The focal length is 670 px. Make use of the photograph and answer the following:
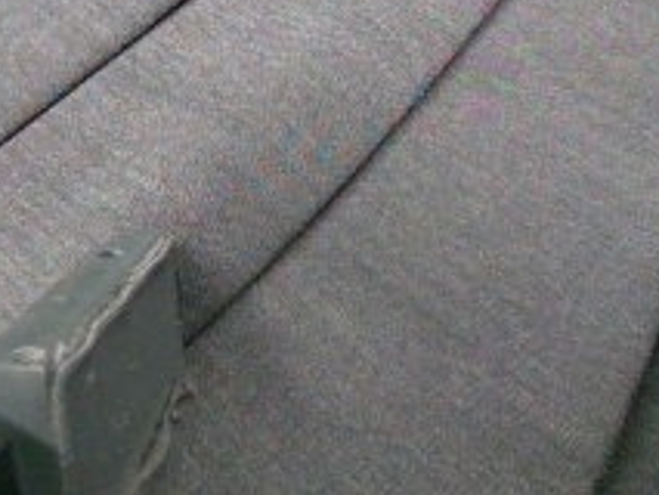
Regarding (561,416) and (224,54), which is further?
(224,54)

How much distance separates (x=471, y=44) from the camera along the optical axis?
131 mm

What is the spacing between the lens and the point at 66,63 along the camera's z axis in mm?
123

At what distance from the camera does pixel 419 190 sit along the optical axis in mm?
112

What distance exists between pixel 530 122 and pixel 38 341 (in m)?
0.091

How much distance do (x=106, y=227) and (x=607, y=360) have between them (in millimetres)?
74

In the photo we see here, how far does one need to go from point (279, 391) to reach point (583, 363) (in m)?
0.043

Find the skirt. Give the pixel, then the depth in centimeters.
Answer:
(363, 88), 12.1 centimeters

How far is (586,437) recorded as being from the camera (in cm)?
9.0

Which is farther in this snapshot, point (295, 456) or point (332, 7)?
point (332, 7)

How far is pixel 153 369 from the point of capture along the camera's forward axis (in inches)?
3.18

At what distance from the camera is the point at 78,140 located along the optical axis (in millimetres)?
111

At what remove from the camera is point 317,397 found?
9.8 centimetres

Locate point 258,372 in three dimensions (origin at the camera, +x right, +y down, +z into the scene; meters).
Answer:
(-0.010, 0.017, 0.093)

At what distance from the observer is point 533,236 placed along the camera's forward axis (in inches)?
4.19

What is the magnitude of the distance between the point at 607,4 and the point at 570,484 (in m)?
0.098

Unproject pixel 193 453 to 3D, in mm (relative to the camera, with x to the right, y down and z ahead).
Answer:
(-17, 26, 86)
